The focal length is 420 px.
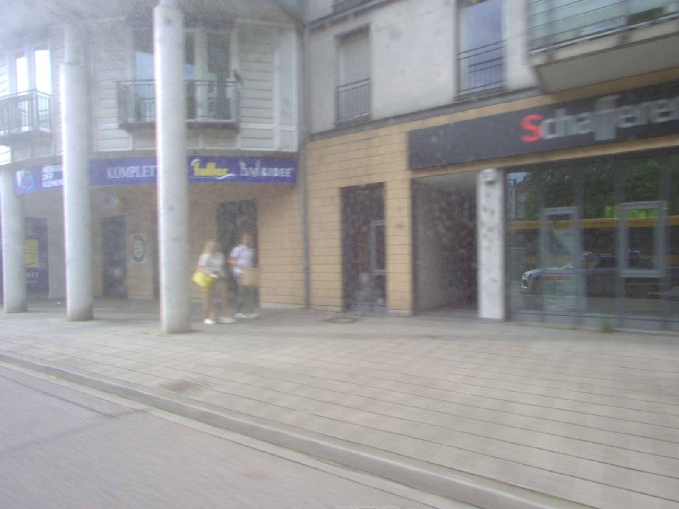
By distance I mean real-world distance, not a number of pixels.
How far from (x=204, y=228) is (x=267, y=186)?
9.52 feet

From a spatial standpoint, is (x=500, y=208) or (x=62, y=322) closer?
(x=500, y=208)

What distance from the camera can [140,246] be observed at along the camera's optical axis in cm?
1531

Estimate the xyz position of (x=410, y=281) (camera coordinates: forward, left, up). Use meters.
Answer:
(9.17, -1.58, -0.59)

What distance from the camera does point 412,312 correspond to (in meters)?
9.18

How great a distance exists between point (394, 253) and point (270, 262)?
3900mm

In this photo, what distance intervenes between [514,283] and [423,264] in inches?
81.0

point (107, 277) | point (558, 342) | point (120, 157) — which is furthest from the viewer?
point (107, 277)

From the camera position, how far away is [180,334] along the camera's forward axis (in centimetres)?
781

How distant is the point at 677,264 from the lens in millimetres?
13112

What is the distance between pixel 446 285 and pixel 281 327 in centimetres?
471

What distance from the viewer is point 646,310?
8.44m

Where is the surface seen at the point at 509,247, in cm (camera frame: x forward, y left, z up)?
(839, -352, 14)

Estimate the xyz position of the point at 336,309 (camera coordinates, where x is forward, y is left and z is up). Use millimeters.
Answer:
(10314, 55, -1305)

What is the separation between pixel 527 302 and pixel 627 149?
417cm

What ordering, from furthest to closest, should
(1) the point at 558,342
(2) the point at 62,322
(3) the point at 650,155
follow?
(2) the point at 62,322, (3) the point at 650,155, (1) the point at 558,342

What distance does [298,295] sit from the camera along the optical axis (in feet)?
36.2

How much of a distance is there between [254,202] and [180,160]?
4.54m

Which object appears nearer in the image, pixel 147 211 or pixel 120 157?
pixel 120 157

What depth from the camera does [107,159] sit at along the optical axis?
10775 mm

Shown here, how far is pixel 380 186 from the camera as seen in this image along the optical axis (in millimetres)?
10040

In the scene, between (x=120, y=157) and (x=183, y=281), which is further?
(x=120, y=157)

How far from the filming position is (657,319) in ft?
26.9
